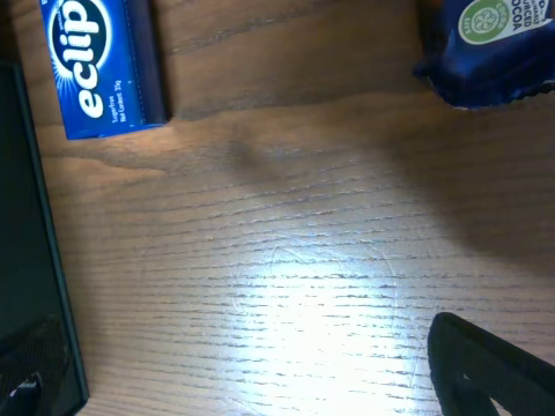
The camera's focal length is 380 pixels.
- Looking down from my wrist, is the Oreo packet at (504, 53) off to my left? (yes/no)
- No
- what depth is the Oreo packet at (504, 53) at
(in centimeters) Roughly is fine.
- Judging by eye, the Oreo packet at (504, 53) is 9 cm from the camera.
- wrist view, fingers at the Oreo packet at (504, 53), up or down?
- Seen from the hand camera, aiming at the Oreo packet at (504, 53) calls for a shift up.
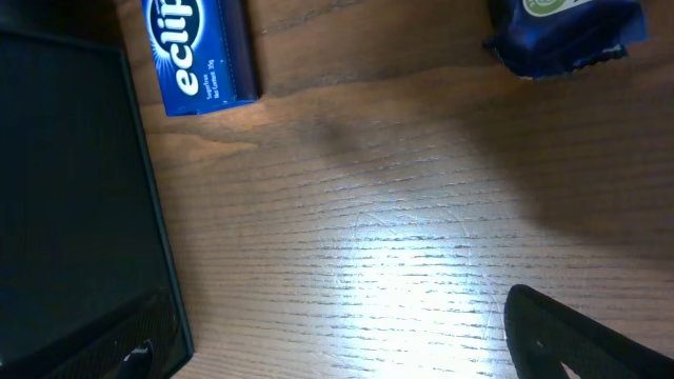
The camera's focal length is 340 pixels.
- Looking down from my wrist, is the Oreo packet at (558, 36) off to my left? (yes/no)
- No
- what depth is the Oreo packet at (558, 36) at
(in centimeters) Roughly is fine.
- Judging by eye, the Oreo packet at (558, 36) is 9 cm from the camera.
- wrist view, fingers at the Oreo packet at (558, 36), up or down?
- Seen from the hand camera, aiming at the Oreo packet at (558, 36) calls for a shift up.
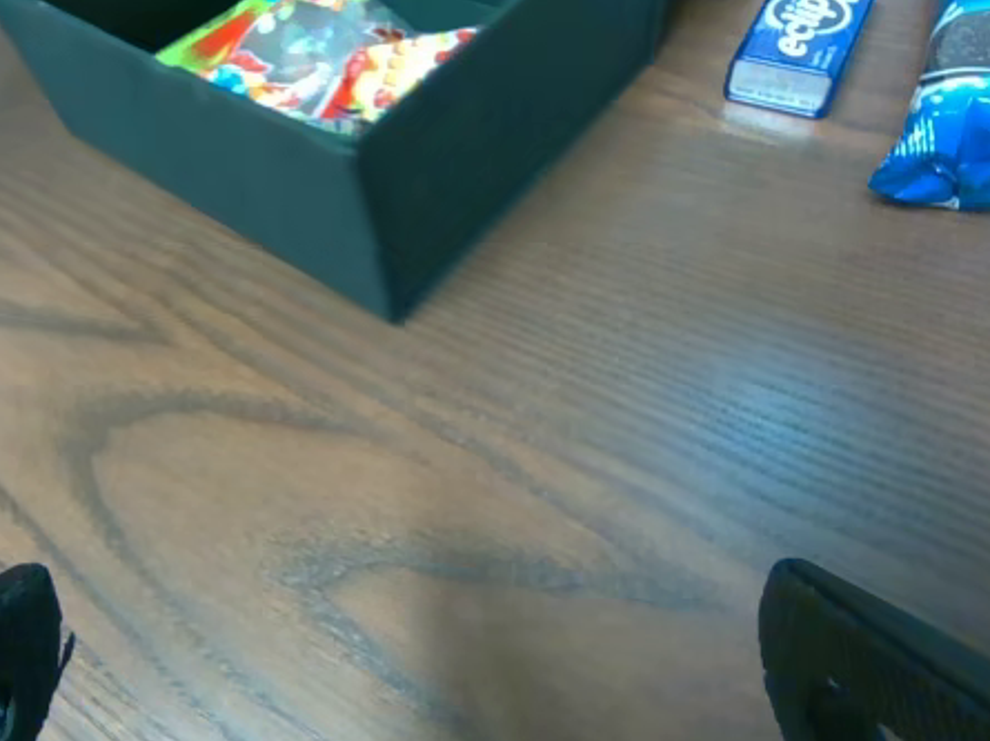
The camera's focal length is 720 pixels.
- Looking down from my wrist, is the Oreo packet at (979, 156) off to my left? (yes/no)
- No
- what depth is the Oreo packet at (979, 156) at
(in centimeters) Roughly is fine.
- Judging by eye, the Oreo packet at (979, 156) is 22 cm from the camera.
- wrist view, fingers at the Oreo packet at (979, 156), up or down?
- Seen from the hand camera, aiming at the Oreo packet at (979, 156) calls for a shift up.
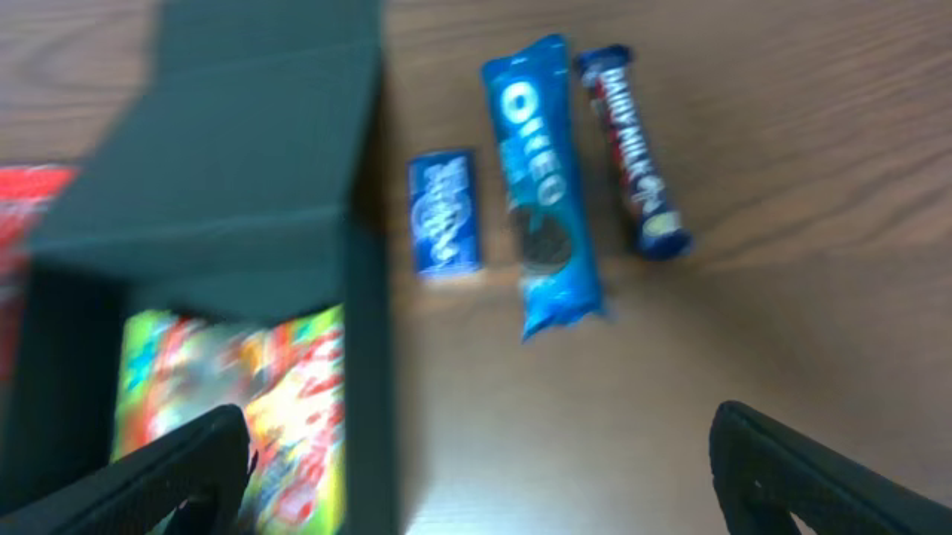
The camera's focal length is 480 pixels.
- Looking down from my wrist, is the Oreo packet at (524, 76) off to my left? (yes/no)
- No
- what depth is the Oreo packet at (524, 76) at
(in centimeters) Roughly is fine.
- Judging by eye, the Oreo packet at (524, 76) is 30 cm from the camera.
- wrist view, fingers at the Oreo packet at (524, 76), up or down?
- Seen from the hand camera, aiming at the Oreo packet at (524, 76) calls for a shift up.
